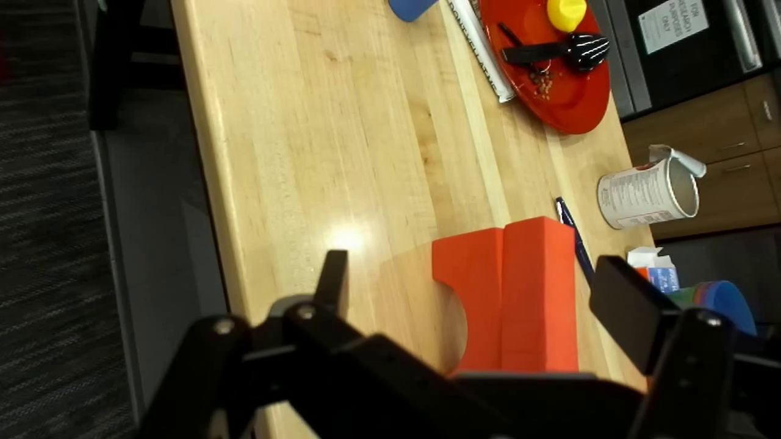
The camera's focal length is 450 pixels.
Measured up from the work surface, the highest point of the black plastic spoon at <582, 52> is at 1.4 inches.
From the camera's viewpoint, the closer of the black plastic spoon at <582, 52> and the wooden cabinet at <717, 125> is the black plastic spoon.
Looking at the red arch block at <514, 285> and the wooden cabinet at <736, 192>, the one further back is the wooden cabinet.
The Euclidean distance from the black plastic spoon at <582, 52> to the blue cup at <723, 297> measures 14.3 inches.
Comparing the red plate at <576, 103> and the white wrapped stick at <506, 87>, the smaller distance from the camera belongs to the white wrapped stick.
